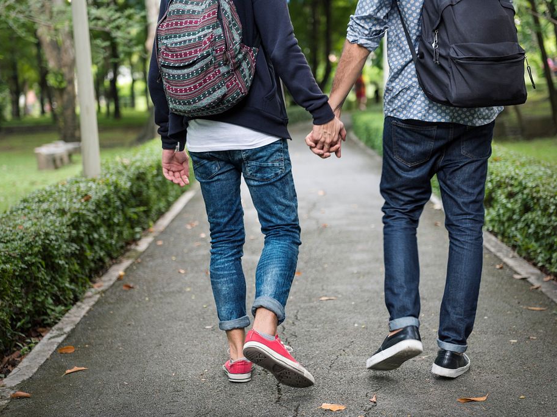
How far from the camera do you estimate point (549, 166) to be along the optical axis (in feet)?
23.2

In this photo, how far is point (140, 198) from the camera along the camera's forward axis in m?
7.84

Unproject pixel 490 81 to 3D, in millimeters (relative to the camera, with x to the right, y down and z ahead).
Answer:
(866, -522, 2952)

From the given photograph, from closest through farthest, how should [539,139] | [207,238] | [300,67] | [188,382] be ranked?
[300,67]
[188,382]
[207,238]
[539,139]

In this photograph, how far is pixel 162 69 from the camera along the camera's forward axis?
305 centimetres

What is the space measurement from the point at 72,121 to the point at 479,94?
18270 millimetres

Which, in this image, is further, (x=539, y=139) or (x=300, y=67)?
(x=539, y=139)

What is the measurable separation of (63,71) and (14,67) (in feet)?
74.4

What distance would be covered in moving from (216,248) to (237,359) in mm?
553

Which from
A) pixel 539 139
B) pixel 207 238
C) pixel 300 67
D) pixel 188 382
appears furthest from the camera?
pixel 539 139

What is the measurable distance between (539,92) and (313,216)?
2041cm

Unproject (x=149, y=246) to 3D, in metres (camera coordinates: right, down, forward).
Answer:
(-1.28, 0.38, 7.14)

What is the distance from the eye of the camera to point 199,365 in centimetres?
377

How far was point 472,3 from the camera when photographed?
2.94m

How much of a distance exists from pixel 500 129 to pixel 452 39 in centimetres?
1507

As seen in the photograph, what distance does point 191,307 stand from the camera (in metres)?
4.94

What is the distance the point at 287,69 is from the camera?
9.78 feet

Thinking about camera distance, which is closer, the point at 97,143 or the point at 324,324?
the point at 324,324

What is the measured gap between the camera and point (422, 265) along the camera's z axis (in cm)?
595

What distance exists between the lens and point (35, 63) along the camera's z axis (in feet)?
128

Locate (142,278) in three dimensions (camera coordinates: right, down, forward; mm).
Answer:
(-1111, 573, 5853)

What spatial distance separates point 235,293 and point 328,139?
855 millimetres

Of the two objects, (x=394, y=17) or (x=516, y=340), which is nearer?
(x=394, y=17)
